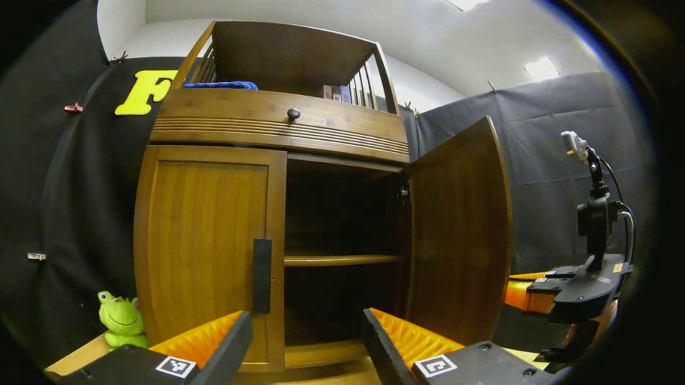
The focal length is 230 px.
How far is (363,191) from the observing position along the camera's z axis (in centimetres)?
72.3

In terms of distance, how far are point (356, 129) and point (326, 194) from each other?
14.65 inches

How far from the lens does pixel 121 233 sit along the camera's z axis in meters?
0.536

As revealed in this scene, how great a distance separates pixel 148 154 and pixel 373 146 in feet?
1.550

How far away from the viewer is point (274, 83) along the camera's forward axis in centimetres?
89.1

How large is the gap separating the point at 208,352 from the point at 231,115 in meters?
0.450

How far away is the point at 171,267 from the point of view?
294mm

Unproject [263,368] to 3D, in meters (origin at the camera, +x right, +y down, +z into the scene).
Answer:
(-0.145, 0.418, 0.319)

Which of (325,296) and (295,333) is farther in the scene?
(325,296)

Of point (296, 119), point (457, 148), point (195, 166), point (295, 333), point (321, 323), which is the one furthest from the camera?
point (321, 323)

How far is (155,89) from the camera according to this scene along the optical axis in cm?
67.0

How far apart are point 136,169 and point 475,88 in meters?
3.362

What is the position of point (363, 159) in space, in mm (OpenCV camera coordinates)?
(47, -83, 504)

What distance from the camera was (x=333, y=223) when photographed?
0.819 m

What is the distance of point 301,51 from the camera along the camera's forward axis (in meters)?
0.710

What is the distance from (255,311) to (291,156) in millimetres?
338

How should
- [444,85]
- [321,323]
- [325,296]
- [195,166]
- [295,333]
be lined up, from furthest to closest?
[444,85] > [325,296] > [321,323] > [295,333] > [195,166]

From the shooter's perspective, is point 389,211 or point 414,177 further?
point 389,211

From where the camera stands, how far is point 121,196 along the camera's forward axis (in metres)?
0.556

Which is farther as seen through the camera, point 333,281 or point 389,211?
point 333,281

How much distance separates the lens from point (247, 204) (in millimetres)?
379

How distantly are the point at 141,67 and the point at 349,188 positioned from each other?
1219mm

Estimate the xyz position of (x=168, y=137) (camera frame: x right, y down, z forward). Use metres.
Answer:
(-0.323, -0.127, 0.330)
